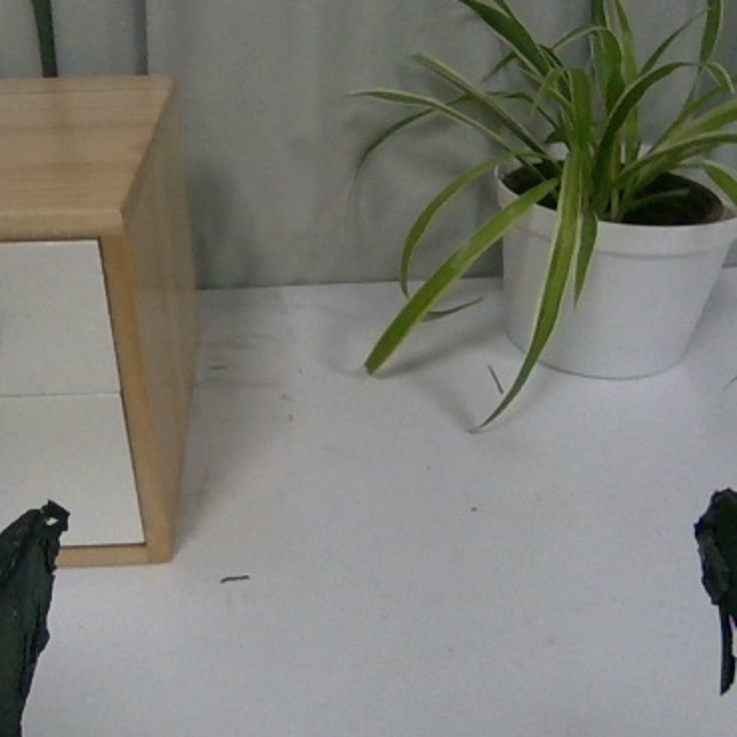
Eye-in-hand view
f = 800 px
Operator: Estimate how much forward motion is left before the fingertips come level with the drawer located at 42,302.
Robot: Approx. 23 cm.
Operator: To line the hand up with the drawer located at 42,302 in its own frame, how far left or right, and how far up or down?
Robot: Left 11 cm / down 9 cm.
